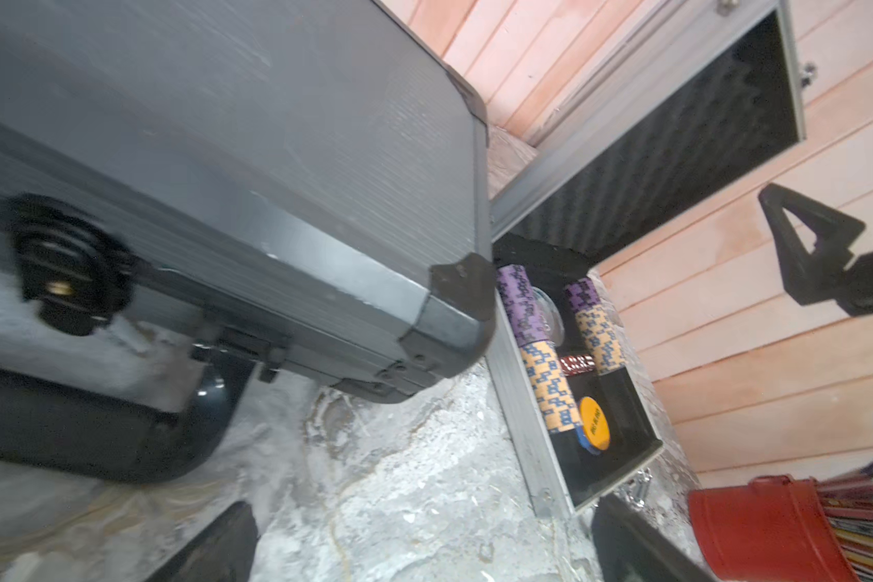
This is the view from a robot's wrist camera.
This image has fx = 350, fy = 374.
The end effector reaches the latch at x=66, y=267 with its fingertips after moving 112 millimeters to the left, 52 millimeters up and 41 millimeters forward.
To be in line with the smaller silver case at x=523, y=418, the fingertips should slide 76 millimeters to the right.
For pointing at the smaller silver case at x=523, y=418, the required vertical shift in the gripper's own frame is down.
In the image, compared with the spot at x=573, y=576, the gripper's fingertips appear higher.
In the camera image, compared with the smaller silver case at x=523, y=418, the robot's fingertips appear lower.
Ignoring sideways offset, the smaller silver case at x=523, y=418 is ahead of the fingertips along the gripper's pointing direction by 145 millimeters.
